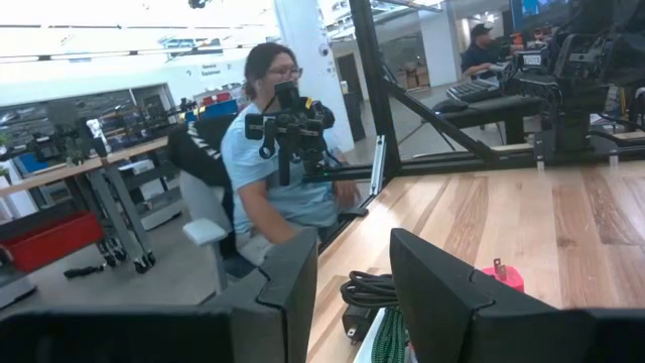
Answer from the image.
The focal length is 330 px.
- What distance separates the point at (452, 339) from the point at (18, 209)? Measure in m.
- Around 3.49 metres
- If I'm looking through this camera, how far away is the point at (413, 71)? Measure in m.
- Around 4.51 metres
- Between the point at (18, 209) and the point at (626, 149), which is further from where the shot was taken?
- The point at (18, 209)
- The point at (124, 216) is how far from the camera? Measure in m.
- Around 2.87 metres
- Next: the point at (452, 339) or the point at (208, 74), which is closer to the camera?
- The point at (452, 339)
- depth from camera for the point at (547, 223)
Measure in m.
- Around 0.46 metres
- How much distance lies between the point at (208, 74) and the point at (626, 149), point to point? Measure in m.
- Around 5.04 metres
